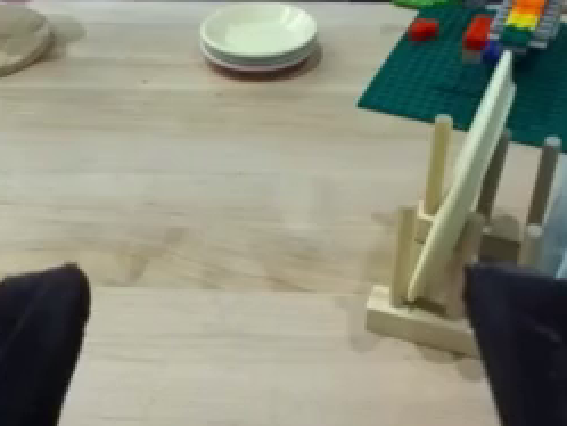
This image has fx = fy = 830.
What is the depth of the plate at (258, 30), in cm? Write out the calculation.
Real size ≈ 7.8 cm
Opposite edges: (201, 31), (315, 31)
Apparent size = 315 - 201 = 114 px
Distance from the camera = focal length × real size / apparent size = 830 × 7.8 / 114 = 56.8 cm
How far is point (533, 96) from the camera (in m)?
0.53
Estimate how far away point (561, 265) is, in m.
0.31
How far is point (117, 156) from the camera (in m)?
0.49
